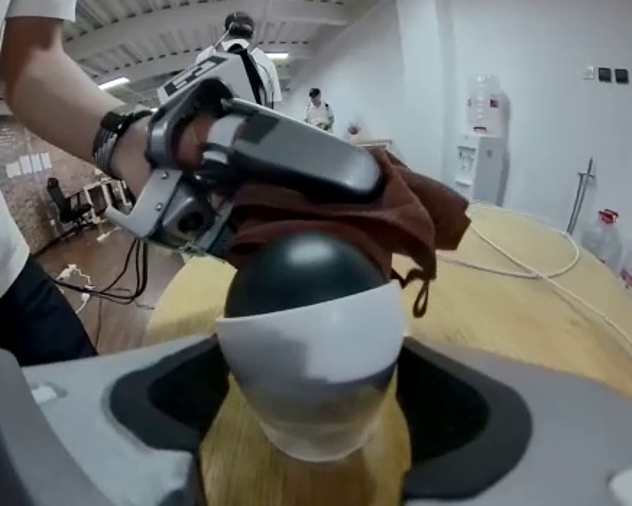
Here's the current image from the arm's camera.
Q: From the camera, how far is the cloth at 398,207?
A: I'd say 9.2 cm.
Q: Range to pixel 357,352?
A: Maybe 6.4 cm.
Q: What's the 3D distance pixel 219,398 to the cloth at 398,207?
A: roughly 10.9 cm
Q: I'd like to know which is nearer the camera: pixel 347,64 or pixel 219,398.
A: Pixel 219,398 is nearer.
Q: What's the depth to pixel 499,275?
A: Depth: 20.1 cm.
